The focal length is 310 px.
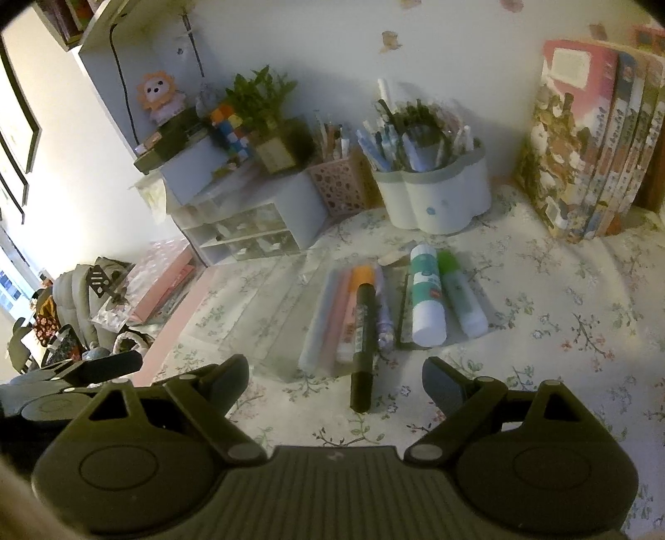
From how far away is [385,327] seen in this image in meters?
0.285

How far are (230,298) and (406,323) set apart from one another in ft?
0.907

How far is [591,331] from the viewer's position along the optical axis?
197mm

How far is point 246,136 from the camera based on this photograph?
0.443 metres

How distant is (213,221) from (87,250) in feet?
3.996

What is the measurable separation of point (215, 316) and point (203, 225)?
0.590 feet

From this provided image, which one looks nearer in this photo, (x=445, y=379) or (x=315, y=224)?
(x=445, y=379)

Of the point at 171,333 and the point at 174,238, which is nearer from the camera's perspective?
the point at 171,333

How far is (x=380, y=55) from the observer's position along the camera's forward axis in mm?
341

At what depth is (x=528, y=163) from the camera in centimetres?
34.3

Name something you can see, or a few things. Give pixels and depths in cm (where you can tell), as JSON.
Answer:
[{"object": "green-capped tube", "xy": [460, 298], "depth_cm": 27.3}, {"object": "dark marker", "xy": [363, 344], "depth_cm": 27.1}, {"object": "glue stick", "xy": [425, 294], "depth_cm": 26.8}, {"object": "clear box", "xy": [274, 315]}]

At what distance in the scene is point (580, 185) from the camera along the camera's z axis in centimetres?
22.4

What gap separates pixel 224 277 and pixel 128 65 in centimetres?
44.0

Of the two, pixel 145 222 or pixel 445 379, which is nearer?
pixel 445 379

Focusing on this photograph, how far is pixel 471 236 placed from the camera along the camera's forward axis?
34.4cm

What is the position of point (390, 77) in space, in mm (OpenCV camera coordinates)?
(79, -301, 363)

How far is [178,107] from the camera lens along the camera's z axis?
16.13 inches

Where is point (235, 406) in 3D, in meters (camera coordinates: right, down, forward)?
(-0.104, 0.125, 0.298)
